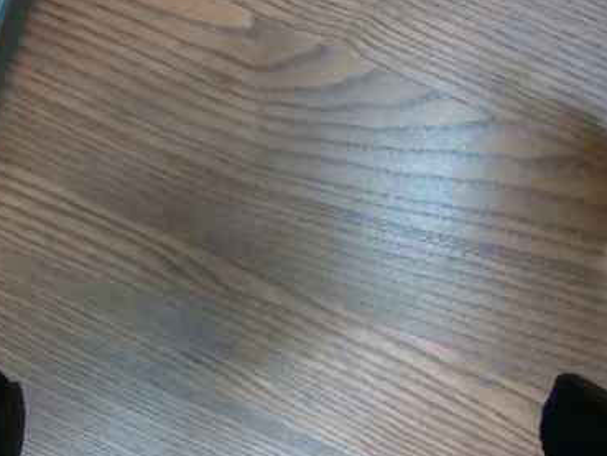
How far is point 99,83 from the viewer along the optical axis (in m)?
0.271

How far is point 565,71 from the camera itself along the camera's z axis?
0.274 meters

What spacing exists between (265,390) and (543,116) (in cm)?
20.3

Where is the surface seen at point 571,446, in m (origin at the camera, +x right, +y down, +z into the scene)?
(0.042, 0.034, 0.087)

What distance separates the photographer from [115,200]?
0.277 meters

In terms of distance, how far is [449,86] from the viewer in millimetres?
274

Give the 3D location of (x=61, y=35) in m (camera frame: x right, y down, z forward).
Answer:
(-0.126, -0.101, 0.268)

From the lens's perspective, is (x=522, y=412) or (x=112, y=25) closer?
(x=112, y=25)

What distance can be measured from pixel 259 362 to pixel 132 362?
69mm

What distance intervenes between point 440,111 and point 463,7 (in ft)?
0.174

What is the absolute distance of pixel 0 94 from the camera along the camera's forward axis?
271 millimetres

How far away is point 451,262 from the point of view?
11.13 inches

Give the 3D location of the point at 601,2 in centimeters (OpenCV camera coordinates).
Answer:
(14.8, -11.3, 27.1)

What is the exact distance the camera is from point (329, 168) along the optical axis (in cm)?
27.7

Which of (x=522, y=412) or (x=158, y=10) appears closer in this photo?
(x=158, y=10)

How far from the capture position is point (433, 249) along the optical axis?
0.925ft

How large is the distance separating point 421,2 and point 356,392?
8.06 inches

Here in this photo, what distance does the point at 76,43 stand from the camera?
26.9cm

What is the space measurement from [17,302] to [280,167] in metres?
0.161
